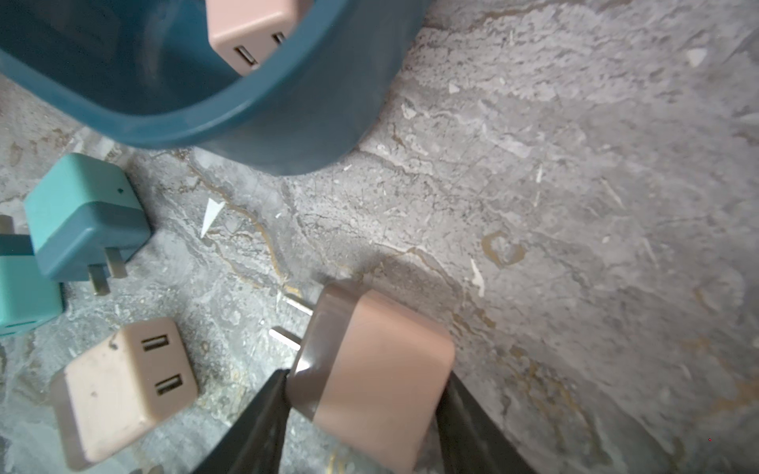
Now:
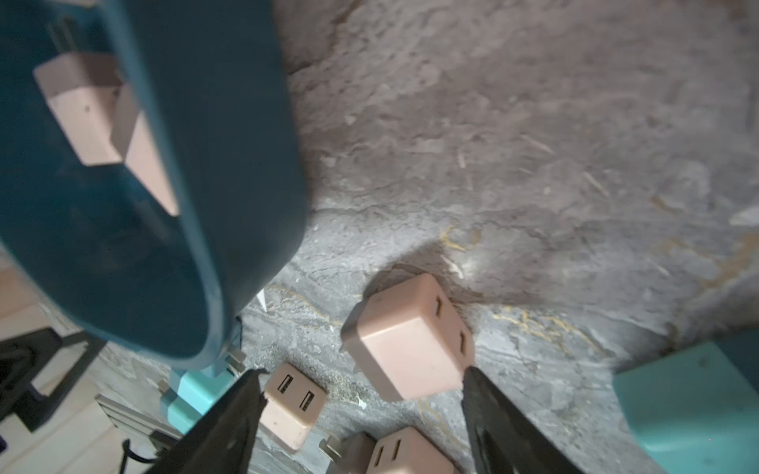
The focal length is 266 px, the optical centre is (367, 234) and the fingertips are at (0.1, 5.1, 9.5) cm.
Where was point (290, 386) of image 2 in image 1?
[160, 350]
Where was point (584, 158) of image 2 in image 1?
[647, 225]
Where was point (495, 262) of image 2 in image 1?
[525, 292]
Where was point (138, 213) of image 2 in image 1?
[145, 33]
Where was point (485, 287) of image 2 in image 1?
[502, 317]
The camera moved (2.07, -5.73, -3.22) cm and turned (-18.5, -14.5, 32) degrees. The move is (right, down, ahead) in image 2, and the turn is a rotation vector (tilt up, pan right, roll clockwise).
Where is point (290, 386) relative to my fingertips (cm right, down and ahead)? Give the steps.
In image 1: (160, 350)
Lens distortion: small, but non-square pixels can throw off triangulation
Depth ≈ 18.0 cm
Right of the camera ≈ -5.2 cm
Down from the camera ≈ 9.6 cm
From the fingertips = (right, down, depth) - fingertips = (-5.2, 9.6, 18.0) - (0.1, 5.1, 9.5) = (-5.3, 4.5, 8.5) cm
Would closing now pinch that exact spot? no
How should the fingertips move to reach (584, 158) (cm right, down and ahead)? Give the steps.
In image 1: (647, 225)
Lens distortion: small
With the camera's turn undone = (647, 225) rotated by (18.5, 14.5, -32) degrees = (825, -179)
Parallax in y = -179 - 158 = -337 px
Pixels from centre = -179 - 234 = -413 px
Depth = (focal length × move down - pixels from centre × move ahead) / parallax = (266 × (-5.73) - (-413) × (-3.22)) / (-337) = (-1524.18 - 1329.86) / (-337) = -2854.04 / (-337) = 8.5 cm
Right of the camera = (x - centre x) × depth / focal length = (584 - 367) × 8.5 / 266 = 6.9 cm
Down from the camera = (y - centre y) × depth / focal length = (158 - 234) × 8.5 / 266 = -2.4 cm
From the fingertips = (right, down, depth) - fingertips = (6.9, -2.4, 8.5) - (0.1, 5.1, 9.5) = (6.8, -7.5, -1.0) cm
Would closing now pinch that exact spot? no
